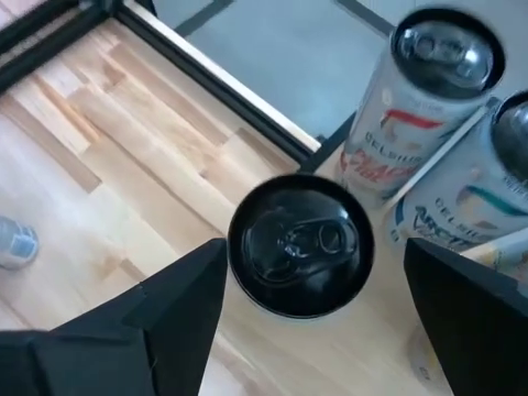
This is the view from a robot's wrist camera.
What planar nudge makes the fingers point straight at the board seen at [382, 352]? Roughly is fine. Right: 6 cm, down: 15 cm.
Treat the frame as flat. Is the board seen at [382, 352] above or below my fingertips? Below.
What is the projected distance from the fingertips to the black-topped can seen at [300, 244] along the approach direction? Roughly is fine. Approx. 3 cm.
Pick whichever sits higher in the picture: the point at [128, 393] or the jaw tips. The jaw tips.
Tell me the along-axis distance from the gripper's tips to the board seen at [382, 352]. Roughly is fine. Approx. 11 cm.
